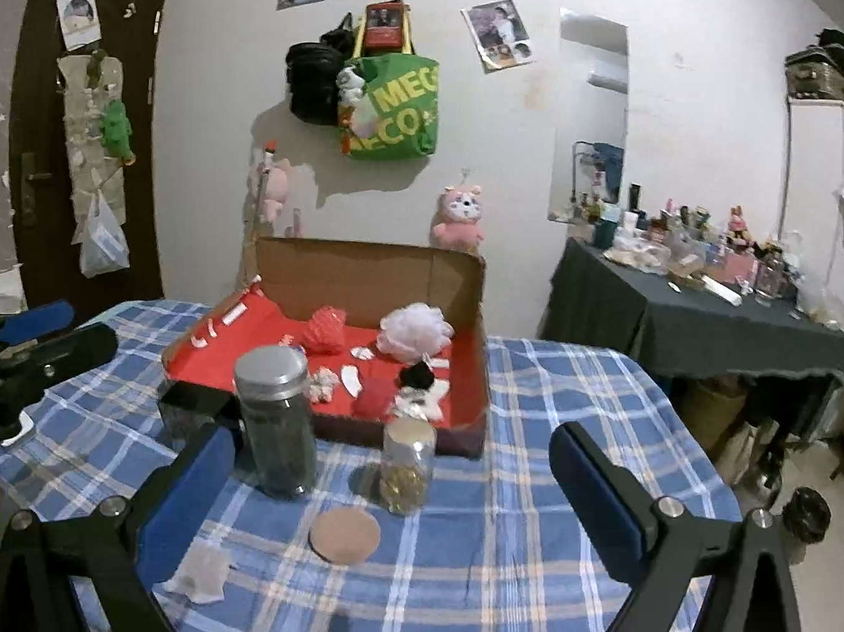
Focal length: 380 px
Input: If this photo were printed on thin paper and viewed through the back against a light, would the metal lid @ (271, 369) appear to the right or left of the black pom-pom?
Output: right
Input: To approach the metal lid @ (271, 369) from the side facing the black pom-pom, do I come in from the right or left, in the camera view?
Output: right
